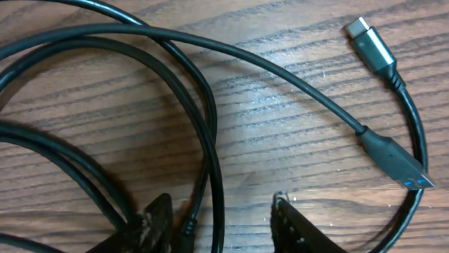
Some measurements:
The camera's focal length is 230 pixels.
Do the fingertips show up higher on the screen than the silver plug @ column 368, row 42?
No.
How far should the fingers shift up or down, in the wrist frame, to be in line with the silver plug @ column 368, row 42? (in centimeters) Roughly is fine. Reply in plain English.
Offset is 6 centimeters up.
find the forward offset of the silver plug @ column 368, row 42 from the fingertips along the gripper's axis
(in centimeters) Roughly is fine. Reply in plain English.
Approx. 5 centimeters.
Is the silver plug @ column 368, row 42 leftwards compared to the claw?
no
